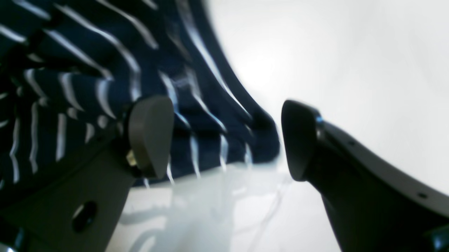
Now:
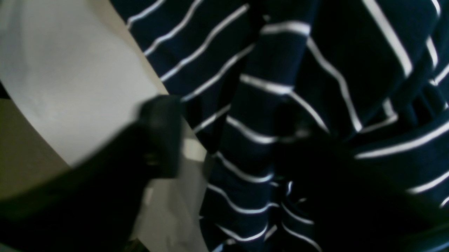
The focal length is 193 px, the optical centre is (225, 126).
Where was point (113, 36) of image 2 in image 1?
out of view
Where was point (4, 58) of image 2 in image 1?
out of view
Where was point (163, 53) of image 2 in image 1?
out of view
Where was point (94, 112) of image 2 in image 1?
out of view
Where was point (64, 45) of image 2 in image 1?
out of view
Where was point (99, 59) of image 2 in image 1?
out of view
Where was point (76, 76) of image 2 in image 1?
out of view
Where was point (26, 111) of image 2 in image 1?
out of view
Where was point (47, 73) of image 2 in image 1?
out of view
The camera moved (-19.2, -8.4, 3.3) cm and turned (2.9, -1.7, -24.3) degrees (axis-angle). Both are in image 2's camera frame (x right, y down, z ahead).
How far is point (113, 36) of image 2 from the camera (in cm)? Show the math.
Match in image 1: out of view, so can't triangulate
Estimated depth ≈ 17.2 cm
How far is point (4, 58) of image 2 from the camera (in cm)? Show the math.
Match in image 1: out of view, so can't triangulate
Estimated depth ≈ 18.6 cm
